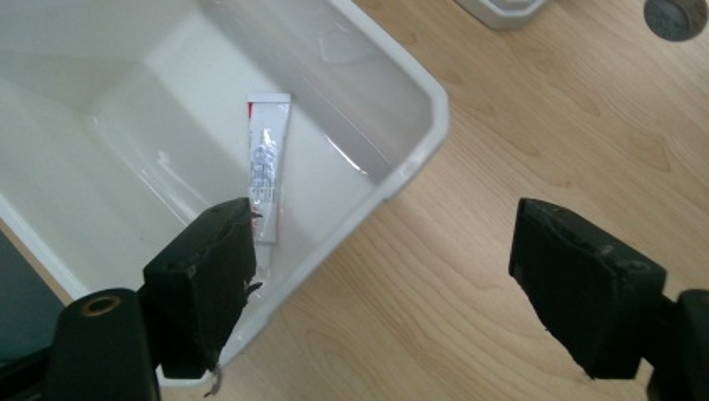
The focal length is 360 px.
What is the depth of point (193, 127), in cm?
29.2
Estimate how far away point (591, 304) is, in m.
0.068
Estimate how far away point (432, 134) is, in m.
0.154
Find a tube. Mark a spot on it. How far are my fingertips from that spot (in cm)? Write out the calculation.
Where the fingertips would meet: at (382, 221), depth: about 11.2 cm
Tube: at (268, 164), depth: about 28.3 cm
Forward = object depth - fingertip depth = 28.3 - 11.2 = 17.1 cm
Right of the fingertips: about -7.5 cm
Down from the fingertips: about -3.4 cm
Distance = sqrt(forward^2 + right^2 + down^2) = sqrt(17.1^2 + (-7.5)^2 + (-3.4)^2) = 19.0 cm
